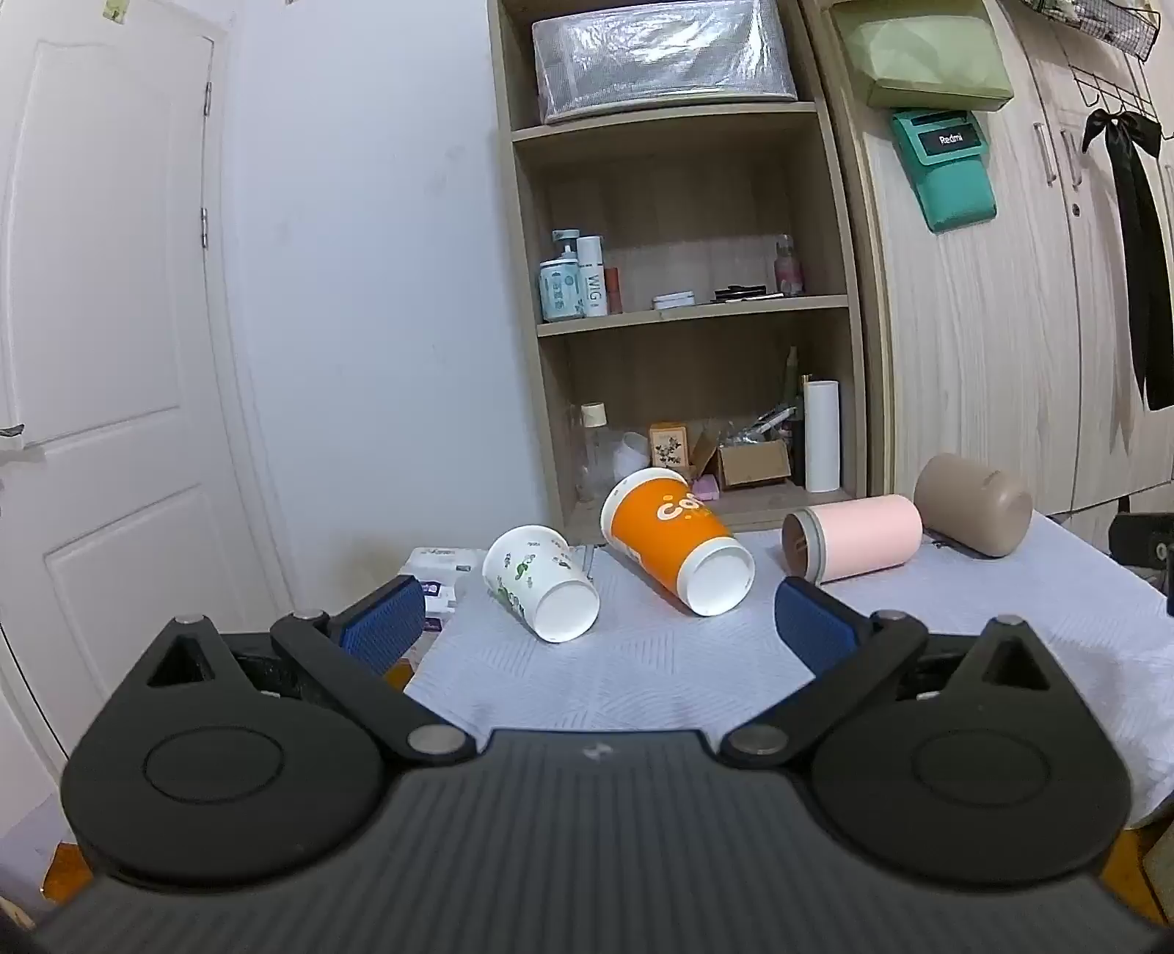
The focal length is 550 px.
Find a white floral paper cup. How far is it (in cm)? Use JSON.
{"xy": [541, 591], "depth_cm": 37.1}
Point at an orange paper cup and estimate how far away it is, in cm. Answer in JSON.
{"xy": [674, 550], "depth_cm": 40.1}
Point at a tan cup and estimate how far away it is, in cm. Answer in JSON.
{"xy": [970, 515], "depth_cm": 39.1}
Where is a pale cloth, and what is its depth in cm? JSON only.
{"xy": [624, 674], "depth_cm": 33.7}
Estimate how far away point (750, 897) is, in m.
0.036
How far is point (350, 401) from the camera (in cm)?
123.6
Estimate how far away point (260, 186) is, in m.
1.108
